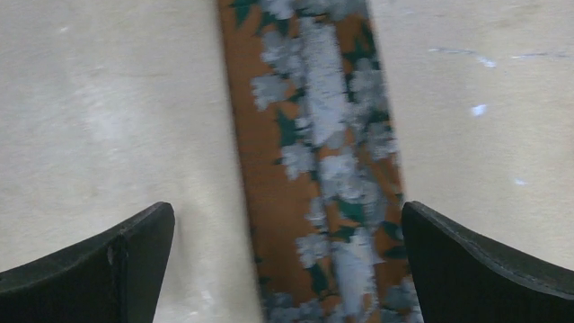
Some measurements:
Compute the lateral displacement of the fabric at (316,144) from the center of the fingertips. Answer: right 1.2 cm
